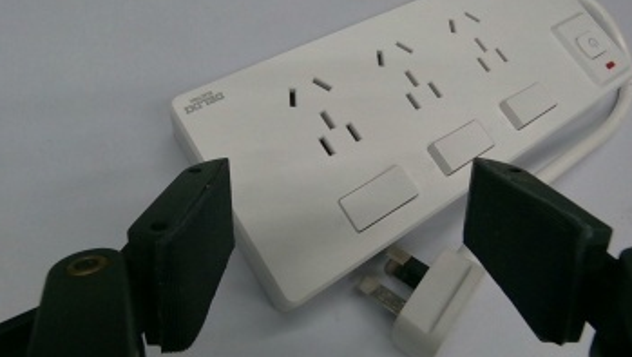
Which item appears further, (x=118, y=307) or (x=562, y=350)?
(x=562, y=350)

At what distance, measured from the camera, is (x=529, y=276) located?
0.08m

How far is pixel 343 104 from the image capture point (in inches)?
6.06

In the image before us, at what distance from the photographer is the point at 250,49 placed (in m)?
0.18

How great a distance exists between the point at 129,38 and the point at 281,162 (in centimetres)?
9.4

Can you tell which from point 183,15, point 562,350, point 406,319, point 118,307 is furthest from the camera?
point 183,15

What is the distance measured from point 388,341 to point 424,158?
2.83 inches

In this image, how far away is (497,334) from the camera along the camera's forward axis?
15.8 centimetres

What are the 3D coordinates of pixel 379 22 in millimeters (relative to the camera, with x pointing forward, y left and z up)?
(172, -28, 68)

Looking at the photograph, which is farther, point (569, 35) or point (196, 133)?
point (569, 35)

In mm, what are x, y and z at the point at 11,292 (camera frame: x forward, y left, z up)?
(132, 102, -38)

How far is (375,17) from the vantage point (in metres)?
0.17

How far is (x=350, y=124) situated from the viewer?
15.2 centimetres

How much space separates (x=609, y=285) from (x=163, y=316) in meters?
0.08

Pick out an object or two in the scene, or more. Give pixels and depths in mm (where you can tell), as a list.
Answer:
- white power strip (393, 109): 157 mm
- white plug (426, 307): 124 mm
- cord (593, 136)

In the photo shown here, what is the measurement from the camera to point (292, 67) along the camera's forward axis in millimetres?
155

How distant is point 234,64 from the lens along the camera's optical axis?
7.03 inches

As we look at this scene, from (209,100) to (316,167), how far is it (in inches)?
1.80
